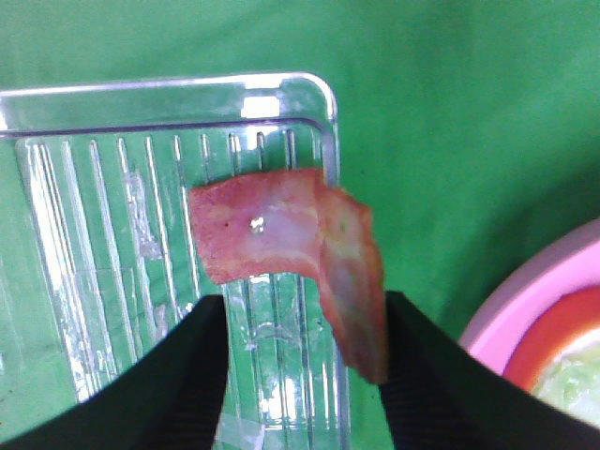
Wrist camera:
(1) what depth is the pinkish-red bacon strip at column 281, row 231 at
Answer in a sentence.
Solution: From the viewpoint of this photo, the pinkish-red bacon strip at column 281, row 231 is 7.3 in away.
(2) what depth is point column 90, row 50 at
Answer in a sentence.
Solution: From the viewpoint of this photo, point column 90, row 50 is 6.8 in away.
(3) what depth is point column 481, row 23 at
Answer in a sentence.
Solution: From the viewpoint of this photo, point column 481, row 23 is 6.4 in away.
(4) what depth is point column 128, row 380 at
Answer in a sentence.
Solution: From the viewpoint of this photo, point column 128, row 380 is 3.1 in away.
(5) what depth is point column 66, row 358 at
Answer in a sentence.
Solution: From the viewpoint of this photo, point column 66, row 358 is 8.4 in away.
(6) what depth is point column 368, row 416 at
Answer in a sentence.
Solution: From the viewpoint of this photo, point column 368, row 416 is 8.3 in away.
